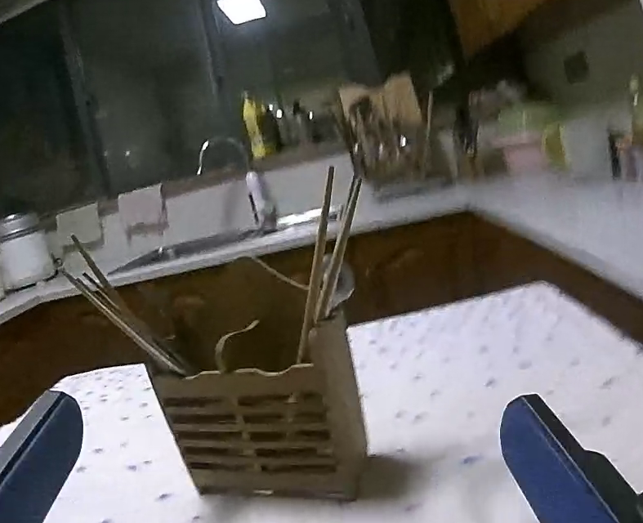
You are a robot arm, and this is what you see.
The point at (x=583, y=8) is it farther from camera than the point at (x=605, y=269)?

Yes.

The point at (x=558, y=177) is it farther from camera than the point at (x=97, y=124)?

No.

Distance from camera to the point at (x=135, y=24): does it exceed 0.8 m?

Yes.

Distance of the point at (x=188, y=97) from the lens? Tell me briefly.

The camera is 2.01 m from the point at (x=188, y=97).

Give the depth of the point at (x=0, y=5) relative to the camera. Tell me briefly.

Looks like 1.83 m.

Please determine how far apart the point at (x=583, y=8) and the point at (x=558, y=177) are. Tell me briefly.

Somewhere around 0.46 m.

